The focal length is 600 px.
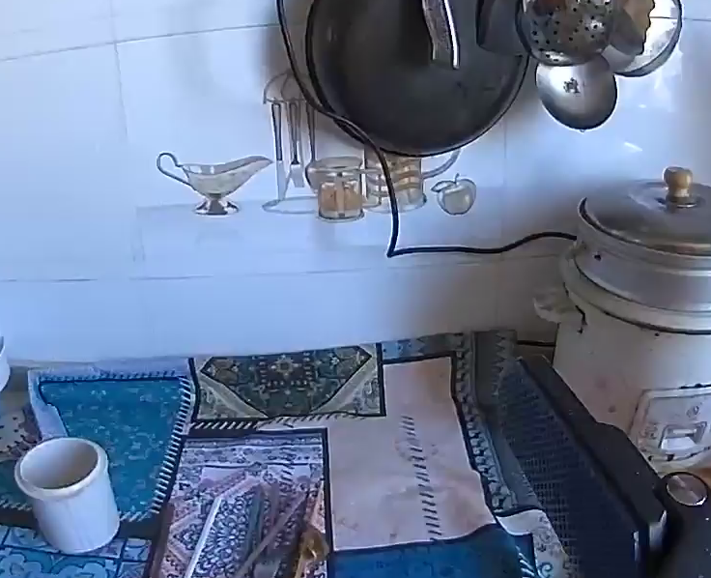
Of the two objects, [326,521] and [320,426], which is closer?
[326,521]

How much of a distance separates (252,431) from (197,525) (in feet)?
0.546

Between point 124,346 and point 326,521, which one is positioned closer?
point 326,521

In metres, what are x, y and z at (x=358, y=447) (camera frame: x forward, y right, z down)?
(0.692, 0.008, 0.187)

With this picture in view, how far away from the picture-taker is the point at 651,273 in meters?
0.516

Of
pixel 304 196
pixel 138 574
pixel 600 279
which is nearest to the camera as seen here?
pixel 138 574

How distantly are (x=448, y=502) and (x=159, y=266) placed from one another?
1.451 feet

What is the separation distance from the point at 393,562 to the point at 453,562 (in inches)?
2.25

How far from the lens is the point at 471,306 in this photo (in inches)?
30.10

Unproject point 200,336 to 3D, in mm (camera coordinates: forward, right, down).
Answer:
(759, -200, 65)

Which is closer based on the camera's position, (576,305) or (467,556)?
(467,556)

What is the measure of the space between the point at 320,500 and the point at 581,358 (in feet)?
1.016

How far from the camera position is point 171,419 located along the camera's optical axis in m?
0.734

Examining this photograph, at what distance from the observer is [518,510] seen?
58.1 cm

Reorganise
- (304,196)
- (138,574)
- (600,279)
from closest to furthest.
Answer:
(138,574) < (600,279) < (304,196)

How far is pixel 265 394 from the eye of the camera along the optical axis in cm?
77.6

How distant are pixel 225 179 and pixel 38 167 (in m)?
0.240

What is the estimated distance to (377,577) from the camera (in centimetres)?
51.9

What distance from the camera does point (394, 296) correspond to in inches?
29.56

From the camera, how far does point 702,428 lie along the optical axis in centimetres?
54.4

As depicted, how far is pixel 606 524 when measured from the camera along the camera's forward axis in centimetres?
8.0

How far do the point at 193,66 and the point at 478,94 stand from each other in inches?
12.43

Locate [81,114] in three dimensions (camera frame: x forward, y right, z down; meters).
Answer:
(0.626, -0.320, -0.202)
